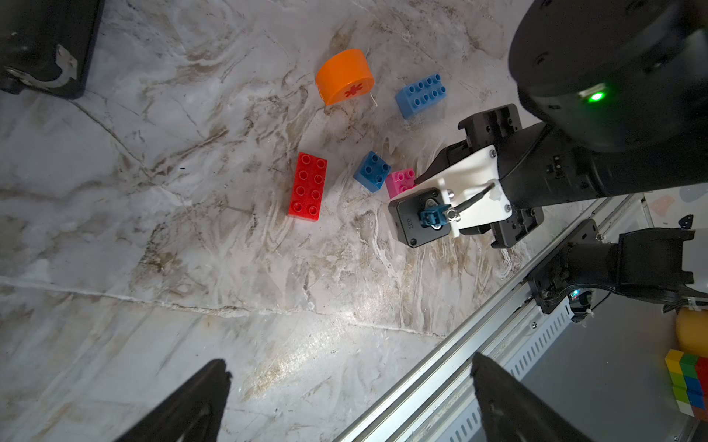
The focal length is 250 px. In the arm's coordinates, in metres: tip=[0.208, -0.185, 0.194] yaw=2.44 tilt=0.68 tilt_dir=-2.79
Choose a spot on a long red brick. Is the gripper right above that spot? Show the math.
Long red brick: pixel (307, 186)
Spot straight below the gripper: (285, 298)
Error right in the picture: about 0.016 m
Error up in the picture: about 0.110 m
Picture right, in the arm's axes = (cos(yaw), sin(yaw)) = (cos(2.44), sin(2.44)) = (-0.764, 0.645)
Picture up, in the arm's axes = (-sin(yaw), cos(yaw)) = (-0.645, -0.764)
Move = error right * picture right + error up * picture up = 0.016 * (-0.764, 0.645) + 0.110 * (-0.645, -0.764) = (-0.083, -0.074) m
Target = tip + move = (0.208, -0.185) + (-0.083, -0.074) = (0.125, -0.259) m
Length of the move = sqrt((-0.083)^2 + (-0.074)^2) = 0.111 m
Lined up (within 0.02 m)? 0.111 >= 0.02, so no
